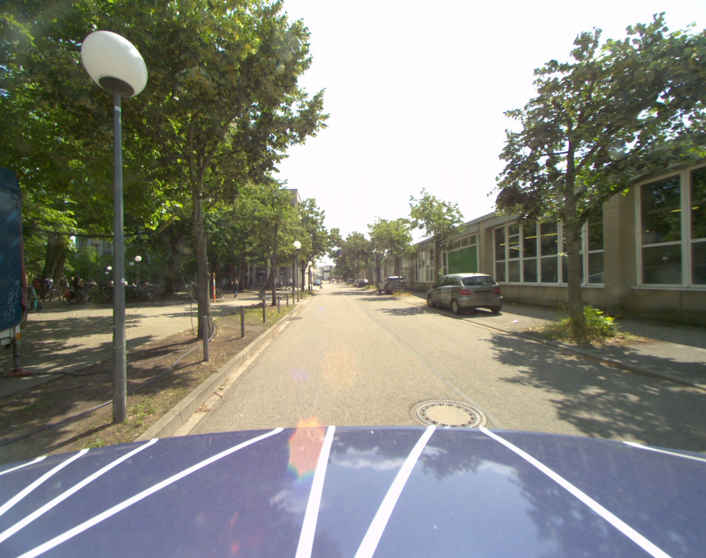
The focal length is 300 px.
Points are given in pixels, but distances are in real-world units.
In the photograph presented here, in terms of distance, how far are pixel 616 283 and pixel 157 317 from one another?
1615 centimetres

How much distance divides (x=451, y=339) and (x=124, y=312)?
45.7 feet

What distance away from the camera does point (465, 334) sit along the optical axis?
27.5 feet

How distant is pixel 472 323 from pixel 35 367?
1095 centimetres

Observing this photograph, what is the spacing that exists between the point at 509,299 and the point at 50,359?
17157 millimetres

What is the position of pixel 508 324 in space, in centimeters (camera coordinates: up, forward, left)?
(-140, 948, -474)

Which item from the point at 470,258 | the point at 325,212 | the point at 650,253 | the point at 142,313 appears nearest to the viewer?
the point at 650,253

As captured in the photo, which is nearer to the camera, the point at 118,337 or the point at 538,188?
the point at 118,337

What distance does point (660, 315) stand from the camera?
8.79 m

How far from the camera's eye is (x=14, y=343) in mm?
4027

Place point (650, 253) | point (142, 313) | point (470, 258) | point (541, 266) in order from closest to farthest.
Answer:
point (650, 253), point (142, 313), point (541, 266), point (470, 258)

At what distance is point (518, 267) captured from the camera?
15.3 m

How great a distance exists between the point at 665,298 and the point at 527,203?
4.38m

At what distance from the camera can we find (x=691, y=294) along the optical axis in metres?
8.06

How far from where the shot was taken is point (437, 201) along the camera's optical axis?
52.4ft

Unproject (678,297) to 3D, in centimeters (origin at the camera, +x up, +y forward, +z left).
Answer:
(-48, 836, -841)

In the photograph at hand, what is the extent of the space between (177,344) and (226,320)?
3903 mm

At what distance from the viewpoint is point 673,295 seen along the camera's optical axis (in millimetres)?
8452

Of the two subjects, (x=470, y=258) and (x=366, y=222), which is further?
(x=366, y=222)

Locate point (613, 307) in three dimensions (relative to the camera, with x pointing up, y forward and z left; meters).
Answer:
(-0.86, 9.71, -7.95)

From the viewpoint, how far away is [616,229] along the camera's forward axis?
954 cm

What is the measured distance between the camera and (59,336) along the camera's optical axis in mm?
7605

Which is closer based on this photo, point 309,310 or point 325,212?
point 309,310
